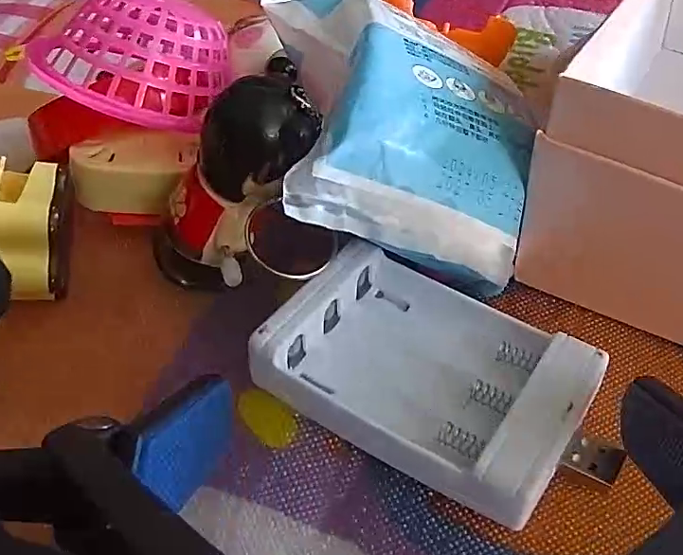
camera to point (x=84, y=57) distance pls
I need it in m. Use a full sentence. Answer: Measured from the camera, point (x=84, y=57) is 0.197 m away.
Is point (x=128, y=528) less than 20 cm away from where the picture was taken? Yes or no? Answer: Yes.
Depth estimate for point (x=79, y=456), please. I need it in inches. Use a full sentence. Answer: From the viewpoint of this photo, point (x=79, y=456) is 3.5 in away.
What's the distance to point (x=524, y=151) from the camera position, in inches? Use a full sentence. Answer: The z-distance from the camera to point (x=524, y=151) is 7.3 in.
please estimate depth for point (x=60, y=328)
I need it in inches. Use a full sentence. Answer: Looking through the camera, point (x=60, y=328) is about 7.7 in away.
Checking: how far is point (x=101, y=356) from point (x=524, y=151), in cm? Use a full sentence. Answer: The real-world distance between point (x=101, y=356) and point (x=524, y=151) is approximately 13.0 cm.
